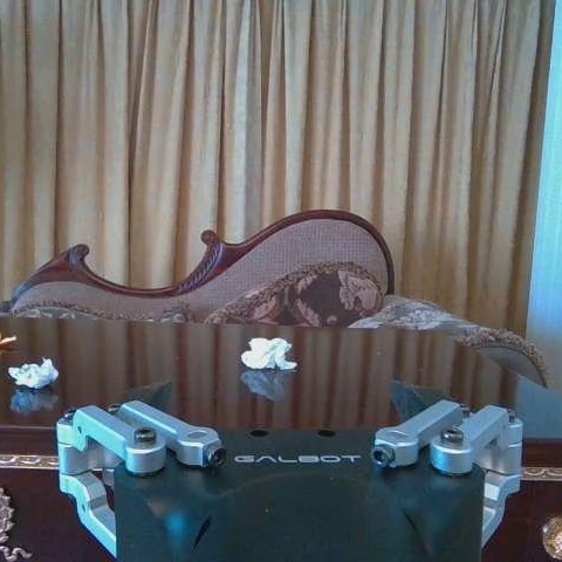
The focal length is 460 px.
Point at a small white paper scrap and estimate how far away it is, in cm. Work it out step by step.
Pixel: (32, 375)
Edge pixels: (14, 381), (56, 369)
Apparent size = √((56 − 14)² + (381 − 369)²) = 44 px
True size ≈ 4.3 cm
Depth = focal length × true size ÷ apparent size = 460 × 4.3 ÷ 44 = 45.0 cm
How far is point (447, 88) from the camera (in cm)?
252.4
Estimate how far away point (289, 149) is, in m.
2.490
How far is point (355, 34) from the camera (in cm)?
245.5
